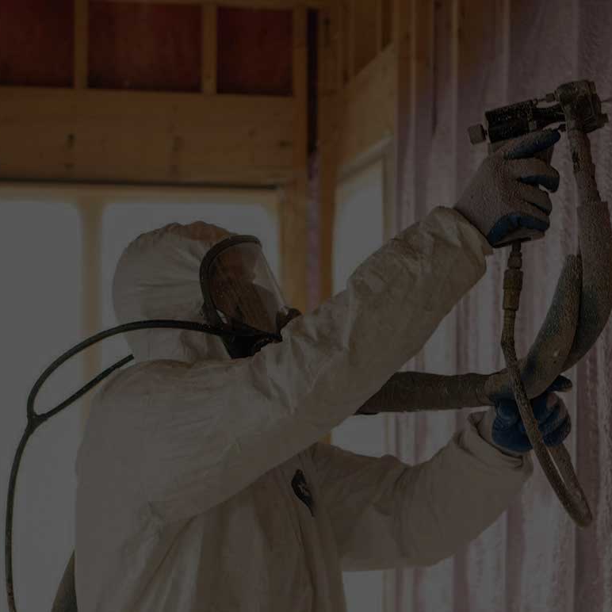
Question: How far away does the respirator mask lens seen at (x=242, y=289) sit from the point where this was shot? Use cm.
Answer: Its depth is about 252.7 centimeters.

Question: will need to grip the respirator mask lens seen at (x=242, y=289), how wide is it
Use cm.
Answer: Around 12.8 centimeters, I'd say.

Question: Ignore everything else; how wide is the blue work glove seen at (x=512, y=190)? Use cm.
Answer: Approximately 12.1 centimeters.

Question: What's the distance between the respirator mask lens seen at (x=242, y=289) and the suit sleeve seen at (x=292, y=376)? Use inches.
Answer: I'd say 17.0 inches.

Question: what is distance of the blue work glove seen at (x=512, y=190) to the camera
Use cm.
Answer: Approximately 216.2 centimeters.

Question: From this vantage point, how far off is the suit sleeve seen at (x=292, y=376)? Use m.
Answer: 2.135 meters or so.

